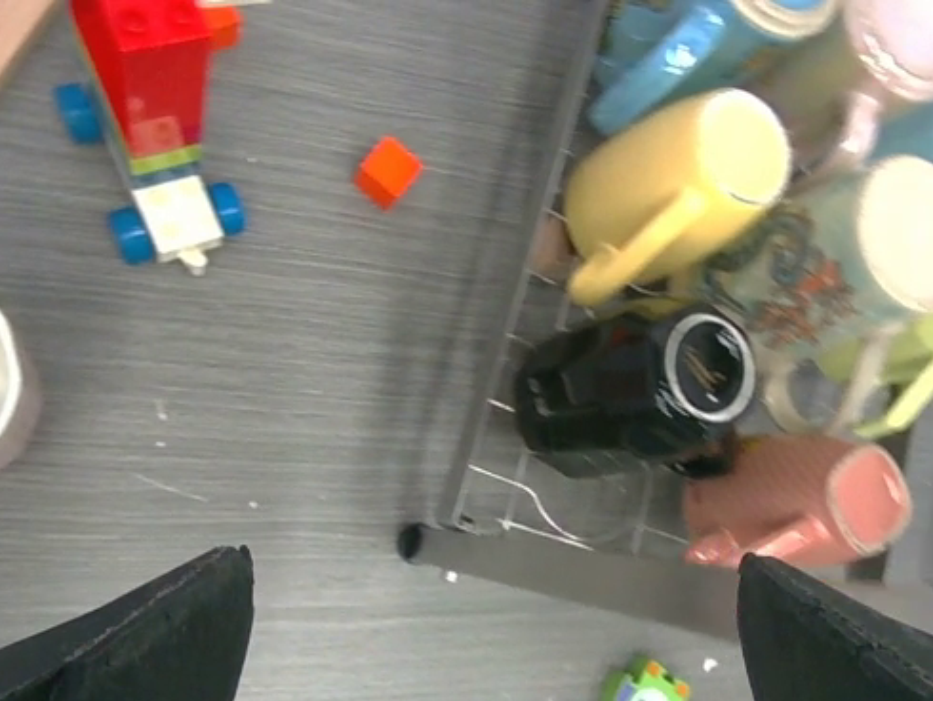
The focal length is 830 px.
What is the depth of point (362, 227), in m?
0.469
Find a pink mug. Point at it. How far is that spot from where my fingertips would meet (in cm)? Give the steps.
Where the fingertips would meet: pixel (492, 561), depth ≈ 14.9 cm
Pink mug: pixel (806, 505), depth ≈ 40.5 cm
Ahead = object depth - fingertip depth = 40.5 - 14.9 = 25.6 cm
Right of the fingertips ≈ 15.0 cm
Down from the fingertips ≈ 0.3 cm
Total distance = sqrt(ahead^2 + right^2 + down^2) = sqrt(25.6^2 + 15.0^2 + 0.3^2) = 29.7 cm
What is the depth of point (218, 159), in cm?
44.0
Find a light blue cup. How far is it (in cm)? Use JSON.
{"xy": [682, 48], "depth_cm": 38.8}
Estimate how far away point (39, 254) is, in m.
0.404
